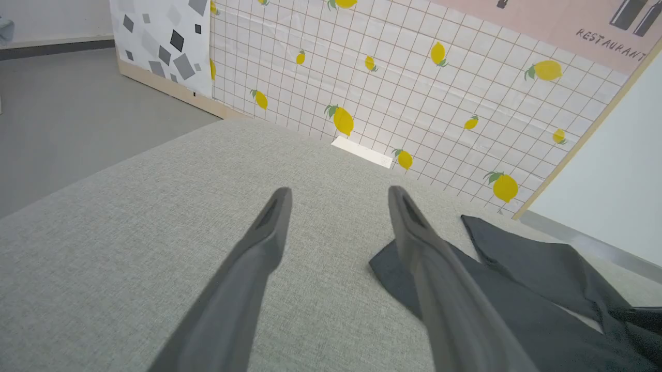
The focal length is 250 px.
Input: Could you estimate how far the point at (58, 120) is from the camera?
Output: approx. 84.8 cm
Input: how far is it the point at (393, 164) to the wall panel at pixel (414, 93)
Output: approx. 25.6 cm
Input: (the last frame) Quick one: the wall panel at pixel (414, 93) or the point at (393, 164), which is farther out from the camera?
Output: the point at (393, 164)
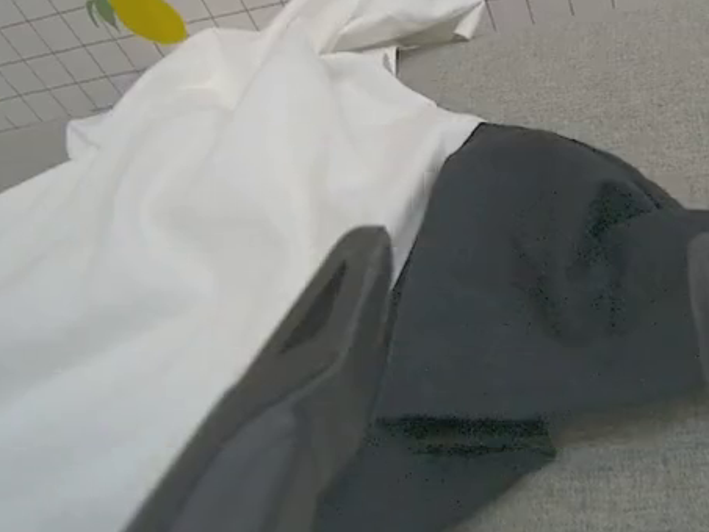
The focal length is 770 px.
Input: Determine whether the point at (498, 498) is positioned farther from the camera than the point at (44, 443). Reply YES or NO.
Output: NO
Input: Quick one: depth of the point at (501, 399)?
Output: approx. 20.2 cm
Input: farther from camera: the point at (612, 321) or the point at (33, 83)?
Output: the point at (33, 83)
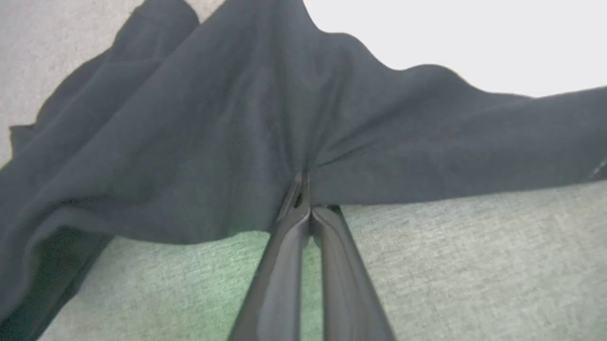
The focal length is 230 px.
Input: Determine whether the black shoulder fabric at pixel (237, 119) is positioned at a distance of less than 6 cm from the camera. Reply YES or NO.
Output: NO
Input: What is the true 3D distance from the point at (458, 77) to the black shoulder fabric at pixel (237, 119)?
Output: approx. 10.3 cm
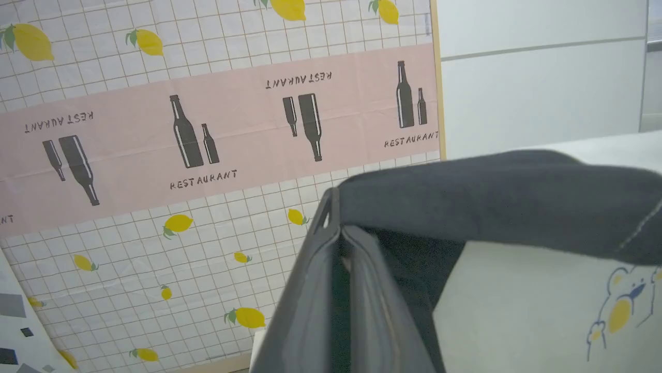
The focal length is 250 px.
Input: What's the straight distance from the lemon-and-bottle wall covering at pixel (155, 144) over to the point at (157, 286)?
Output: approx. 40.7 cm
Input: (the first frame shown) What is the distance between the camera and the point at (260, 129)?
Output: approx. 41.8 cm
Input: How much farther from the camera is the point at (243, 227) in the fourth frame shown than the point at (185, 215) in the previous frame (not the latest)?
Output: 61.1 cm
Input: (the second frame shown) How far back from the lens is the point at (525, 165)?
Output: approx. 25.3 cm
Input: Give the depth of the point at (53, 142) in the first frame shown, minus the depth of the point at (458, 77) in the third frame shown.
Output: 65.9 cm
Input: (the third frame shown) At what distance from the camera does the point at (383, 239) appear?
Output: approx. 9.4 cm
